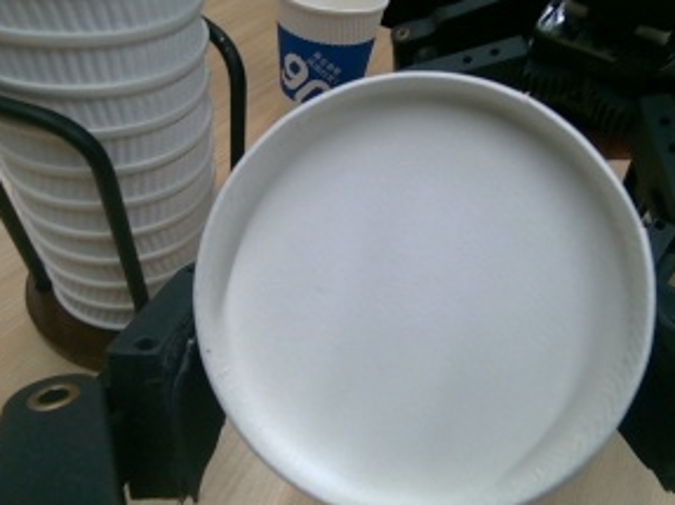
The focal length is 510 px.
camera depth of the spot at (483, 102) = 0.073 meters
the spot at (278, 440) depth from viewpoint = 0.074 meters
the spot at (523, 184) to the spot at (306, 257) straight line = 0.034 meters
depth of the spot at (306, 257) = 0.078 meters
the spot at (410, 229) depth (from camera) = 0.076 meters
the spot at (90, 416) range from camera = 0.063 meters
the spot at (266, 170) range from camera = 0.077 meters
